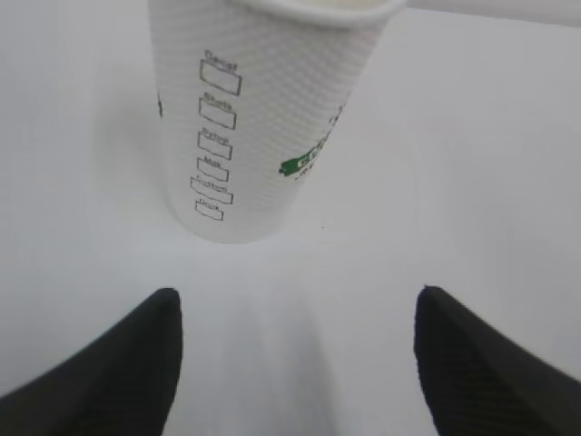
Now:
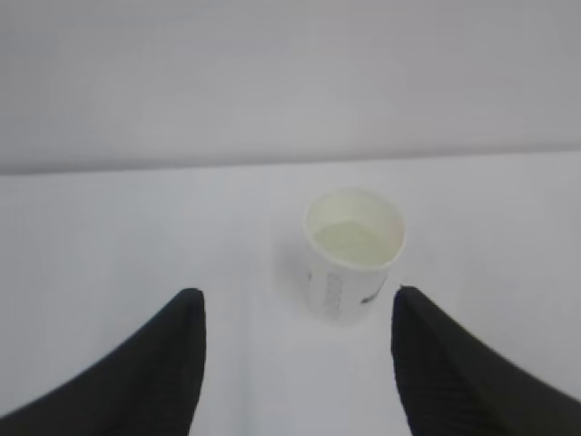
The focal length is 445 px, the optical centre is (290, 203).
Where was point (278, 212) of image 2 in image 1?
[97, 56]
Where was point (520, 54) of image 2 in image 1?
out of view
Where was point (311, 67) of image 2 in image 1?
out of view
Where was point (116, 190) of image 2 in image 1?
out of view
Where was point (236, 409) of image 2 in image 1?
out of view
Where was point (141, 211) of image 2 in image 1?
out of view
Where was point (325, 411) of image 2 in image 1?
out of view
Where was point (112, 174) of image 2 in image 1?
out of view
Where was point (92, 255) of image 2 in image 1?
out of view
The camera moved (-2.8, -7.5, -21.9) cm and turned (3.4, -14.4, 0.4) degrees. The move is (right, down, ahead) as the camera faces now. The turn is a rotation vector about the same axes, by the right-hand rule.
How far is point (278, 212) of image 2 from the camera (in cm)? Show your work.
Match in image 1: (97, 56)
Lens distortion: small
Without the rotation = (97, 56) rotated by (-3.4, 14.4, -0.4) degrees = (220, 95)
Disparity in y = 95 - 212 = -117 px
Pixels from centre = 95 - 203 = -108 px
Depth = (focal length * move down - pixels from centre * move ahead) / disparity = (445 * (-7.5) - (-108) * (-21.9)) / (-117) = (-3337.5 - 2365.2) / (-117) = -5702.7 / (-117) = 48.7 cm
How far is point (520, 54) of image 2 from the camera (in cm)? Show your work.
Match in image 1: out of view, so can't triangulate
Depth ≈ 52.9 cm
